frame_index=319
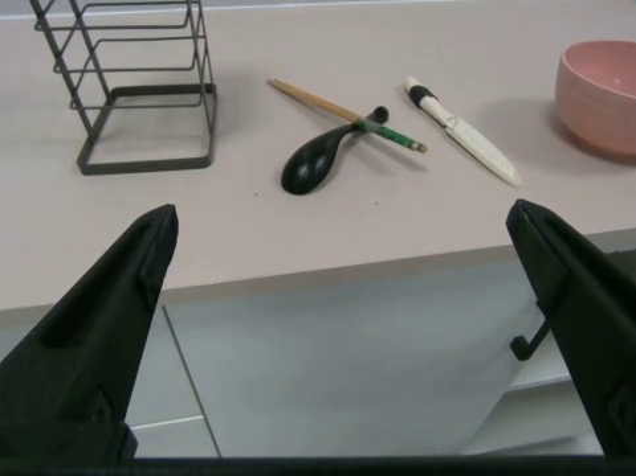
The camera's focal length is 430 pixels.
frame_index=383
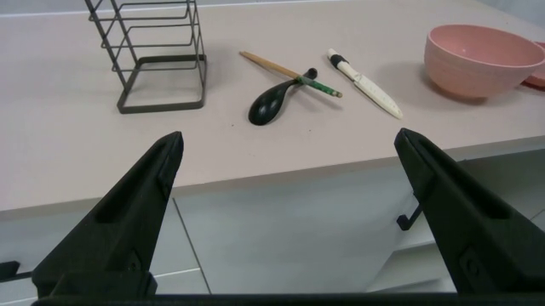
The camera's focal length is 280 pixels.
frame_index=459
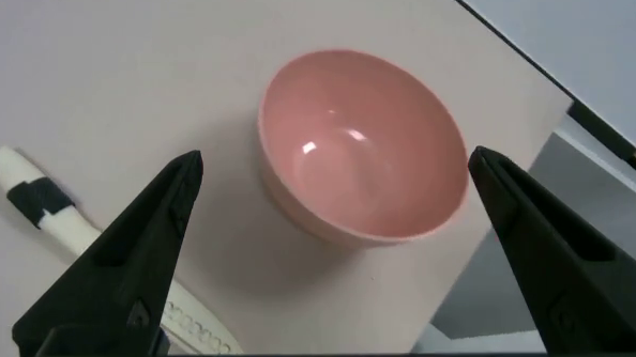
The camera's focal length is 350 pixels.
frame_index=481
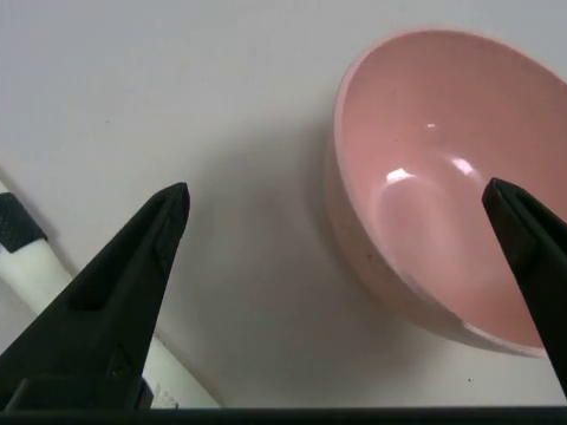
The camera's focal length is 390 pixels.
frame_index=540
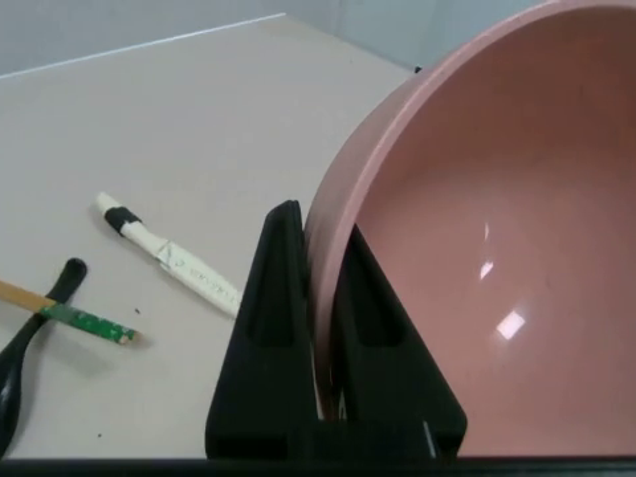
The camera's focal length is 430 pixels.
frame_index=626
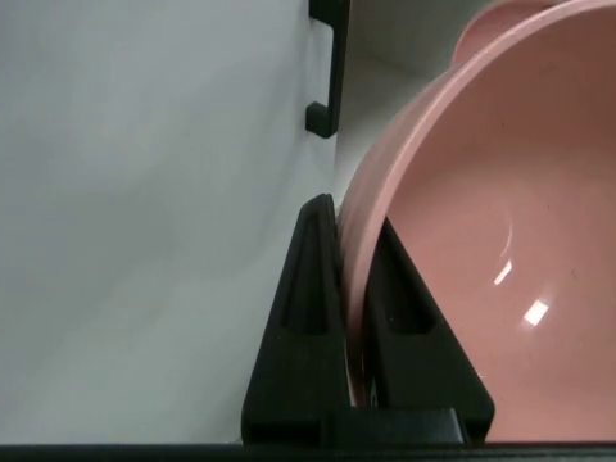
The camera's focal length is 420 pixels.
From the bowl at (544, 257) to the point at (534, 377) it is 4.5 centimetres.
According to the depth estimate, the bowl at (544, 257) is 15.9 centimetres from the camera.
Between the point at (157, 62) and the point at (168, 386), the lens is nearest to the point at (157, 62).
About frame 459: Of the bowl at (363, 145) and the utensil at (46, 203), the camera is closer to the utensil.
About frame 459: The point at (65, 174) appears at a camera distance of 23.8 centimetres.
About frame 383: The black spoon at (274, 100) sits 36.6 centimetres from the camera.
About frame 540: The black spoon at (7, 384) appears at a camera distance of 25.1 centimetres.
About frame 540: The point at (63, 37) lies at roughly 60.1 centimetres from the camera.
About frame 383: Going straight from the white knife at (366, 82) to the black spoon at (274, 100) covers 16.4 centimetres.
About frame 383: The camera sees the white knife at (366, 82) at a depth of 43.2 centimetres.
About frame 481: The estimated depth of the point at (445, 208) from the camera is 22.7 centimetres.
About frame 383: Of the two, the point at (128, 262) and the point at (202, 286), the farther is the point at (202, 286).
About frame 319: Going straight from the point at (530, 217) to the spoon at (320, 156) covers 26.3 centimetres.
